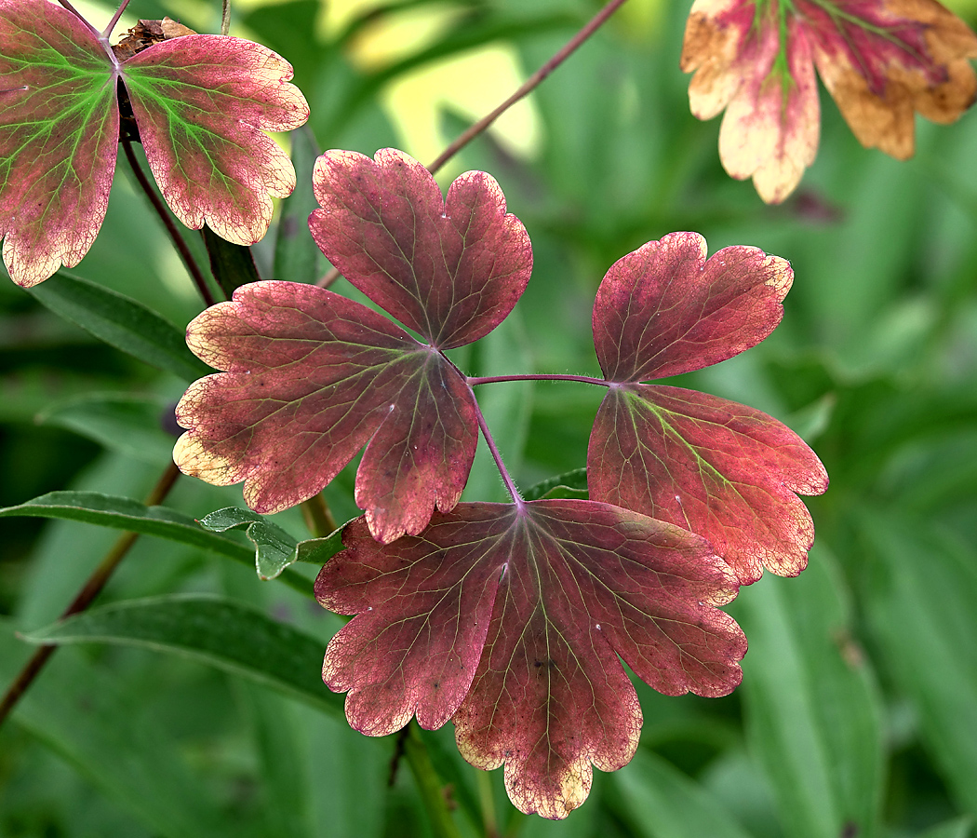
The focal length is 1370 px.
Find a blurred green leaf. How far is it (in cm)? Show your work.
Location: (208, 641)
Endpoints: (26, 635), (319, 664)
Apparent size = sqrt((319 - 26)^2 + (664 - 635)^2) = 294 px
Physical size ≈ 3.8 cm
Distance = focal length * physical size / apparent size = 1370 * 3.8 / 294 = 17.7 cm
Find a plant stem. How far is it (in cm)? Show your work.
Location: (167, 223)
Endpoints: (122, 139), (212, 304)
Apparent size = sqrt((212 - 122)^2 + (304 - 139)^2) = 188 px
Physical size ≈ 2.0 cm
Distance = focal length * physical size / apparent size = 1370 * 2.0 / 188 = 14.6 cm
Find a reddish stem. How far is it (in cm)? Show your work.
Location: (538, 378)
Endpoints: (465, 378), (611, 383)
Apparent size = sqrt((611 - 465)^2 + (383 - 378)^2) = 146 px
Physical size ≈ 1.4 cm
Distance = focal length * physical size / apparent size = 1370 * 1.4 / 146 = 13.1 cm
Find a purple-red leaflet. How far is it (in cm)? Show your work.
Location: (529, 635)
Endpoints: (333, 638), (741, 631)
Apparent size = sqrt((741 - 333)^2 + (638 - 631)^2) = 408 px
Physical size ≈ 3.9 cm
Distance = focal length * physical size / apparent size = 1370 * 3.9 / 408 = 13.1 cm
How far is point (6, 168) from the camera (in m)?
0.130
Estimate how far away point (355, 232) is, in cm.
13.0
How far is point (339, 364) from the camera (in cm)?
12.9
